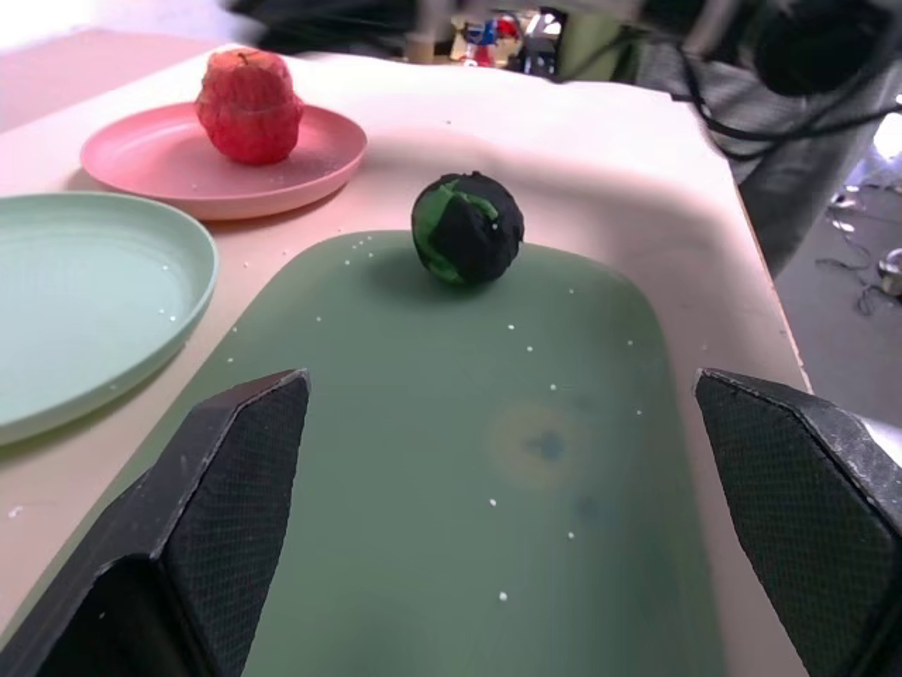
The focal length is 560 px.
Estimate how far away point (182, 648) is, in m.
0.060
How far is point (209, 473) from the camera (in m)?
0.064
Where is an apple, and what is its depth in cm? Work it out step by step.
Location: (248, 109)
Endpoints: (237, 162), (260, 51)
Apparent span = √((260 - 237)² + (162 - 51)²) = 113 px
Actual span ≈ 7.6 cm
Depth = focal length · actual span / apparent span = 560 · 7.6 / 113 = 37.7 cm
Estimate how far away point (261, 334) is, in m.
0.266
